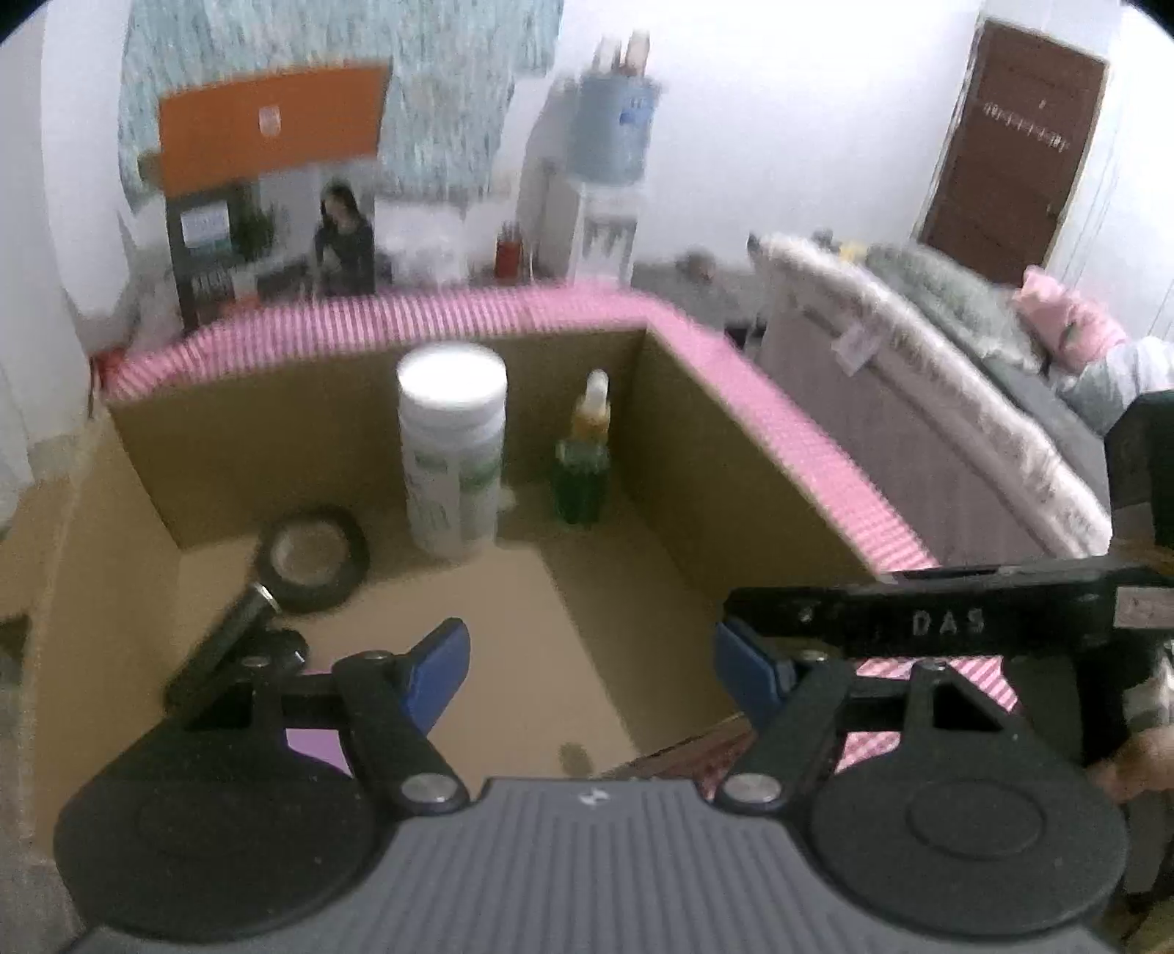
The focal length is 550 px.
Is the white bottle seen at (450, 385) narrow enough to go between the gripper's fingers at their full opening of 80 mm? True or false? true
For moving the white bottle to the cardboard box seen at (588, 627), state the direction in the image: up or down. down
